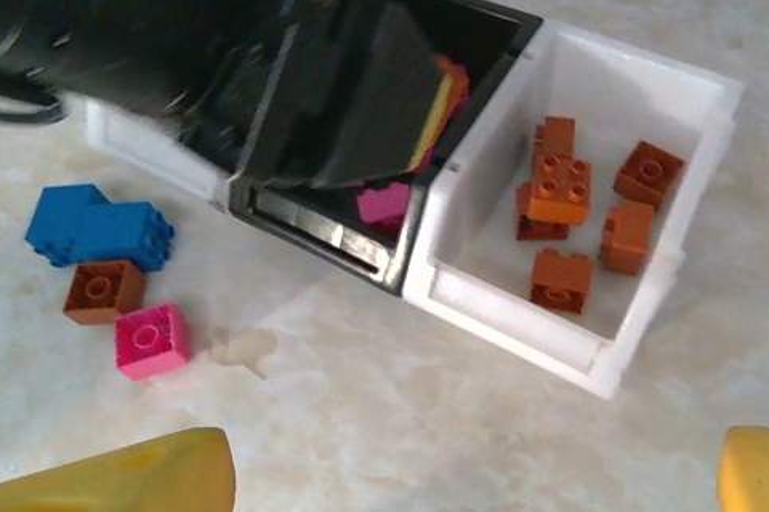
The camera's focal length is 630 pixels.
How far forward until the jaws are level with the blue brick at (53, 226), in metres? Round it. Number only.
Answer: 0.26
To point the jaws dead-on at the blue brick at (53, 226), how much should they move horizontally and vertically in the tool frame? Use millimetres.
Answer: 248 to the left and 92 down
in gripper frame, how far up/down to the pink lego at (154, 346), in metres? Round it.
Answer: 0.14 down
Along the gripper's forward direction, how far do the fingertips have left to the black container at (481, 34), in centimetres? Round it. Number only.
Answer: 34
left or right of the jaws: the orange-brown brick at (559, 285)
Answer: right
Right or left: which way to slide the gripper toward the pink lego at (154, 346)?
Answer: left
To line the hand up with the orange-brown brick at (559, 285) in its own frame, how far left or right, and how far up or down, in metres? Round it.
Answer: 0.05 to the right and 0.10 down
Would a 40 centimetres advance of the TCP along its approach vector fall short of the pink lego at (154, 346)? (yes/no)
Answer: No.
